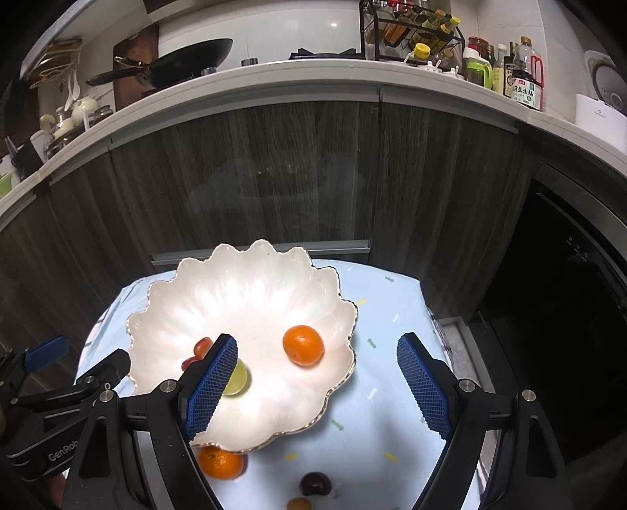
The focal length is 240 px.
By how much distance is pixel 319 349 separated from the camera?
0.256 metres

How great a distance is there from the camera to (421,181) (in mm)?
455

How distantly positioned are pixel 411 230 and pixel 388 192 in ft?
0.392

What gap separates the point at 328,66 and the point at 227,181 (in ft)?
0.967

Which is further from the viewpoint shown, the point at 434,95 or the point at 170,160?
the point at 170,160

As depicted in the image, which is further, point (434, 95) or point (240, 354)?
point (434, 95)

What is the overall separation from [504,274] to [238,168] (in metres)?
0.728

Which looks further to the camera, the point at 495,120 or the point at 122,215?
the point at 122,215

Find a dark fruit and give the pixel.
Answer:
[315,483]

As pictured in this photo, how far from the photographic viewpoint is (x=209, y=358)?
8.9 centimetres

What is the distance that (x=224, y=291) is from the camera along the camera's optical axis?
34.5 centimetres

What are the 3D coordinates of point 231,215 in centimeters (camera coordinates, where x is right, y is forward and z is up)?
(-18.7, 49.6, 12.1)

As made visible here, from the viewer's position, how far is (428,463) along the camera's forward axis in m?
0.166

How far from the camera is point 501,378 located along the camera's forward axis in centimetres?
52.0

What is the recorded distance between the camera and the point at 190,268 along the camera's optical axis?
1.077 feet

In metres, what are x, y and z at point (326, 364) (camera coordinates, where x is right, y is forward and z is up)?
(0.011, 0.248, -0.101)

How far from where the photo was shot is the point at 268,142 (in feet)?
1.314

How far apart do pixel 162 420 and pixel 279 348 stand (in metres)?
0.245
